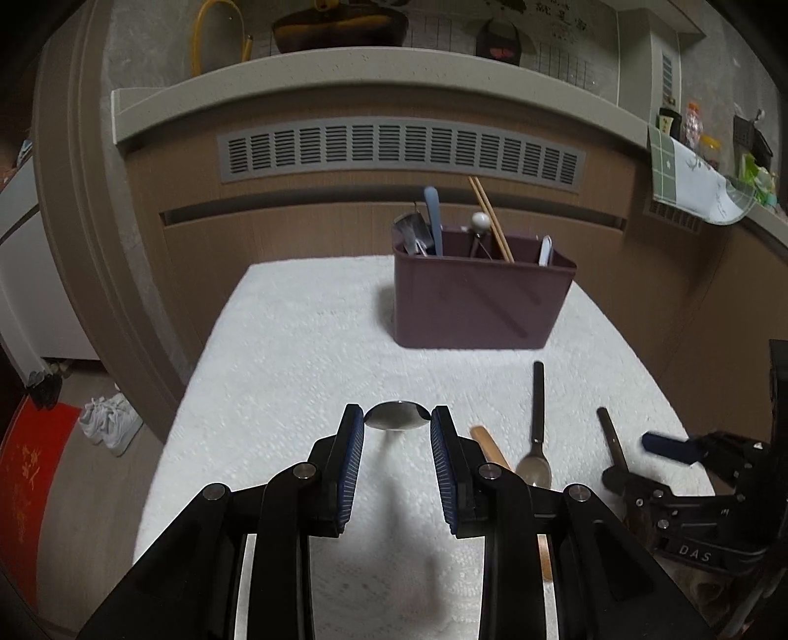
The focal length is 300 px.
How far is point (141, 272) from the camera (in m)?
0.403
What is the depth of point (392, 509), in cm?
18.4
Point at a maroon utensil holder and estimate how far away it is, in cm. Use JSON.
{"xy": [479, 300], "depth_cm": 27.7}
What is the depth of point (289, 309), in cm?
35.9
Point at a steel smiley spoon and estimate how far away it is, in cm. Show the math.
Position in the image: (398, 415)
Edges: (397, 400), (397, 431)
Span in the image = 431 − 400 = 31 px
Physical span ≈ 1.3 cm
Distance from the camera = focal length × physical span / span in the image = 300 × 1.3 / 31 = 12.6 cm
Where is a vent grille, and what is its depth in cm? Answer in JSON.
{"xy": [398, 147], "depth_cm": 37.3}
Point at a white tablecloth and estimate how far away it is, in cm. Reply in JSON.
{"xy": [295, 344], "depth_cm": 31.1}
